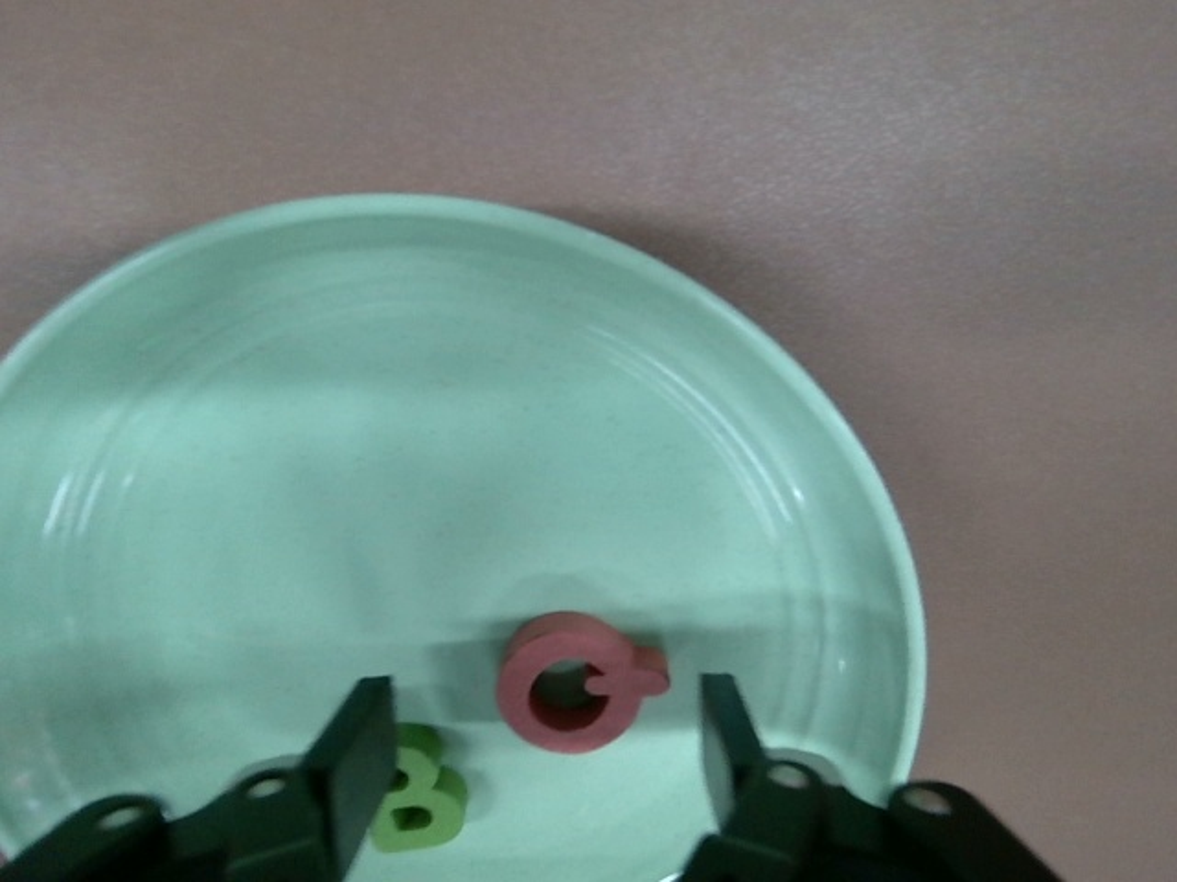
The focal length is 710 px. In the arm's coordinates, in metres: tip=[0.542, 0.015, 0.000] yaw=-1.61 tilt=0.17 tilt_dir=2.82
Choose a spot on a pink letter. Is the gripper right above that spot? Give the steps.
Pink letter: pixel (571, 686)
Going straight down, the gripper lands at: (545, 702)
Gap right in the picture ~ 0.006 m
Gap up in the picture ~ 0.004 m
Picture right, in the arm's axes = (cos(yaw), sin(yaw)) = (cos(-1.61), sin(-1.61)) = (-0.039, -0.999)
Picture up, in the arm's axes = (-sin(yaw), cos(yaw)) = (0.999, -0.039)
Move = gap right * picture right + gap up * picture up = 0.006 * (-0.039, -0.999) + 0.004 * (0.999, -0.039) = (0.004, -0.006) m
Target = tip + move = (0.542, 0.015) + (0.004, -0.006) = (0.546, 0.009) m
Distance to move = sqrt(0.004**2 + (-0.006)**2) = 0.007 m
Lined up (within 0.02 m)? 0.007 < 0.02, so yes
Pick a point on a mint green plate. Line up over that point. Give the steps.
Mint green plate: pixel (368, 425)
Going straight down, the gripper lands at: (545, 702)
Gap right in the picture ~ -0.035 m
Gap up in the picture ~ 0.067 m
Picture right, in the arm's axes = (cos(yaw), sin(yaw)) = (cos(-1.61), sin(-1.61)) = (-0.039, -0.999)
Picture up, in the arm's axes = (-sin(yaw), cos(yaw)) = (0.999, -0.039)
Move = gap right * picture right + gap up * picture up = -0.035 * (-0.039, -0.999) + 0.067 * (0.999, -0.039) = (0.068, 0.032) m
Target = tip + move = (0.542, 0.015) + (0.068, 0.032) = (0.610, 0.047) m
Distance to move = sqrt(0.068**2 + 0.032**2) = 0.075 m
Lined up before the move (within 0.02 m)? 0.075 >= 0.02, so no
